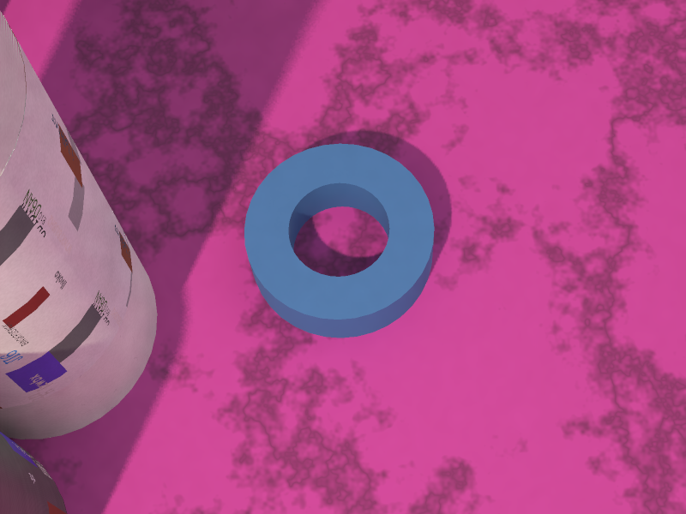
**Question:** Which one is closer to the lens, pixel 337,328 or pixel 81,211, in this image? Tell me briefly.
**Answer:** Pretty sure it's pixel 81,211.

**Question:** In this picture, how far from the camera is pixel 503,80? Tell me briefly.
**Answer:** That's 42.7 centimeters.

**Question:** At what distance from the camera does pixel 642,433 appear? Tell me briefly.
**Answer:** About 38.0 centimeters from the camera.

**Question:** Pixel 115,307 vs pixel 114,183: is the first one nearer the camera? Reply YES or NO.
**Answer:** YES

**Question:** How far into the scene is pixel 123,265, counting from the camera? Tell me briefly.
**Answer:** 35.2 centimeters or so.

